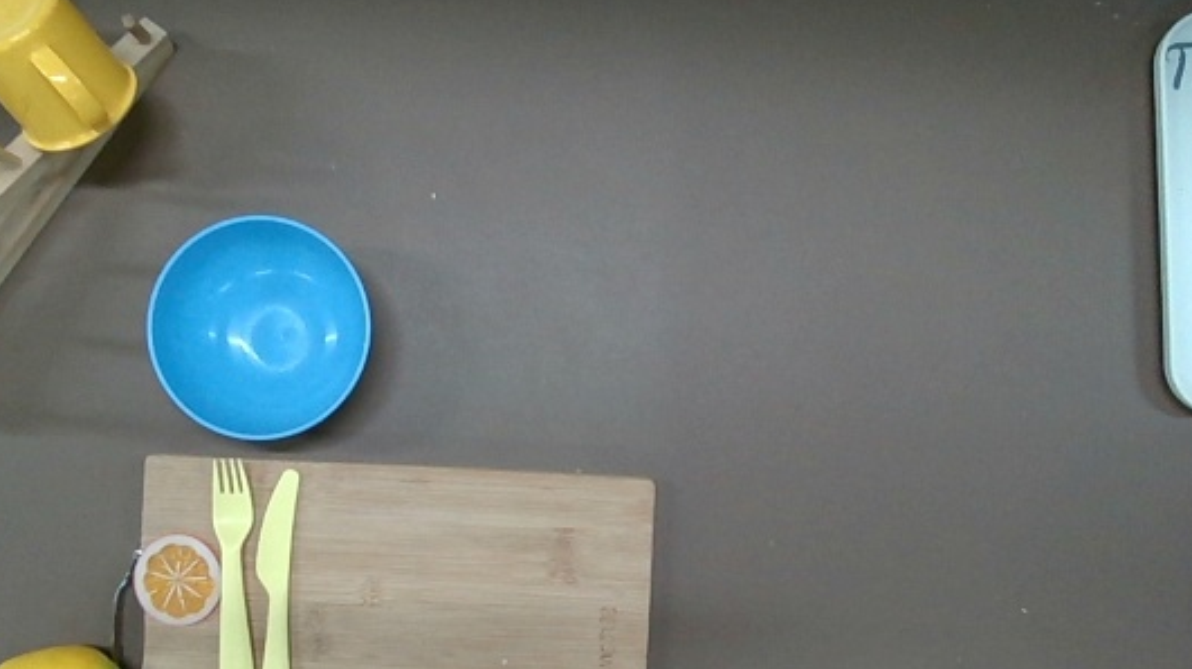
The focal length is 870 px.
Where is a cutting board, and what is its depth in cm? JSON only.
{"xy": [470, 629], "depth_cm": 56.0}
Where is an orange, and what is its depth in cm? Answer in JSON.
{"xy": [176, 573], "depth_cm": 55.6}
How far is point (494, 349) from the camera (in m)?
0.57
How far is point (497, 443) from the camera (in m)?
0.57
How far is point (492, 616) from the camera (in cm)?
56.1
